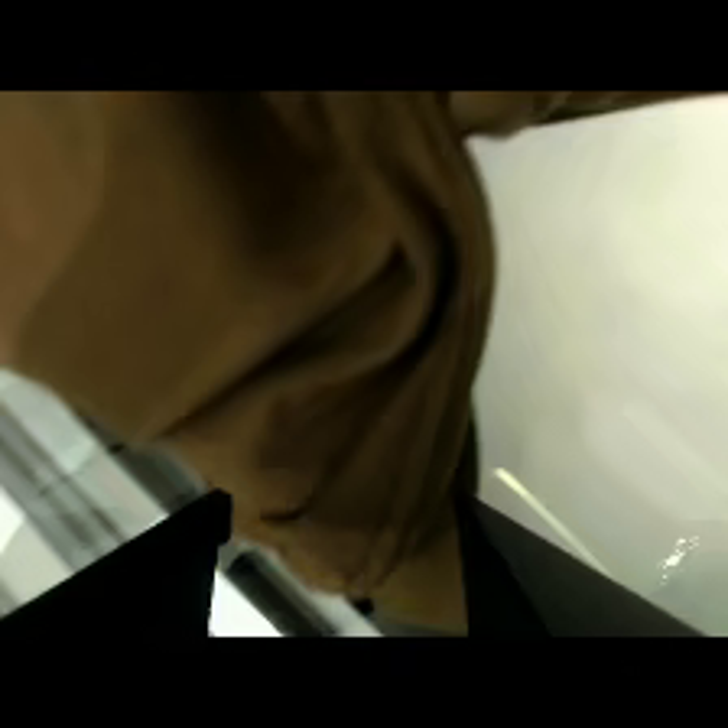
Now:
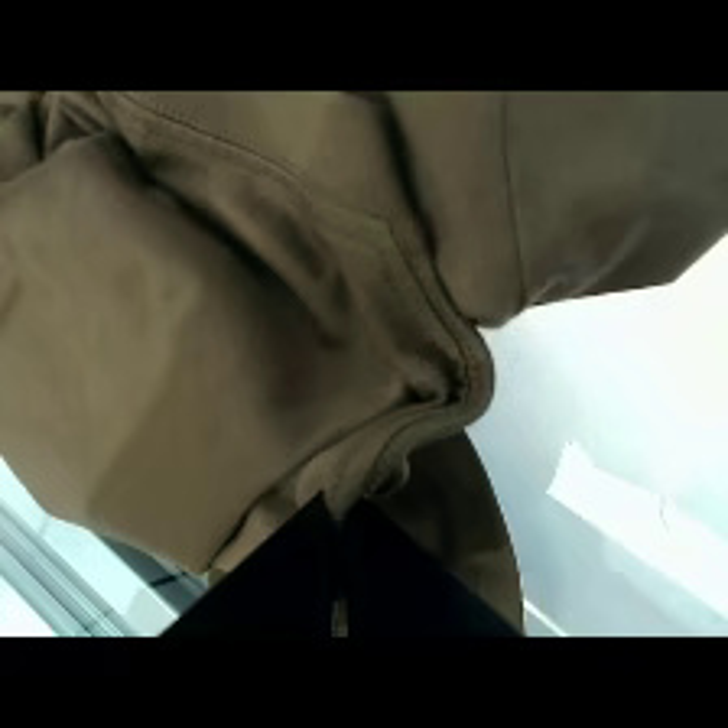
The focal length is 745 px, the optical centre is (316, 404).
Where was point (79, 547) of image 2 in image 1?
[33, 407]
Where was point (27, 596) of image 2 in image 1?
out of view
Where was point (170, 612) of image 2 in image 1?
[128, 480]
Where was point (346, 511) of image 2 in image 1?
on the gripper
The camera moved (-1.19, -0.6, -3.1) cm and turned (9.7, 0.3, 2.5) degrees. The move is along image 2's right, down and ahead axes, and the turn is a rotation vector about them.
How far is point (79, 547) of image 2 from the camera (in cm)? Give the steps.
In image 1: (33, 407)
Lens distortion: small
Corrected for the turn = (33, 407) rotated by (-9.7, -0.3, -2.5) degrees = (27, 547)
Shift in x = 27 - 79 = -52 px
Pixels from centre = 27 - 316 = -289 px
Depth = (focal length · move right - pixels from centre · move ahead) / shift = (745 · (-1.19) - (-289) · (-3.1)) / (-52) = (-886.55 - 895.9) / (-52) = -1782.45 / (-52) = 34.3 cm
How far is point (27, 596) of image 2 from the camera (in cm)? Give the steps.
In image 1: out of view, so can't triangulate
Depth ≈ 35.9 cm
